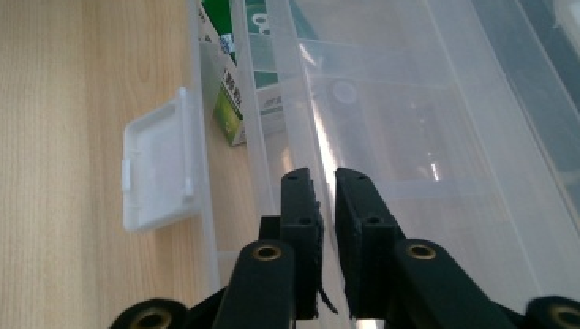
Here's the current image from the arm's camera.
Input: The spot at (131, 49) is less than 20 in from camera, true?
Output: yes
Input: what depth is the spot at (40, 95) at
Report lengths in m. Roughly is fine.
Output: approx. 0.26 m
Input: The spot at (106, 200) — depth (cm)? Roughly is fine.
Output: approx. 24 cm
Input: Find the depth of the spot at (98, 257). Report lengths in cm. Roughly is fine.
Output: approx. 22 cm
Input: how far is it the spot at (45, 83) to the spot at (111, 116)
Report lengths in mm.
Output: approx. 53 mm
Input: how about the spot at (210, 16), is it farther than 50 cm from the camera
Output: no
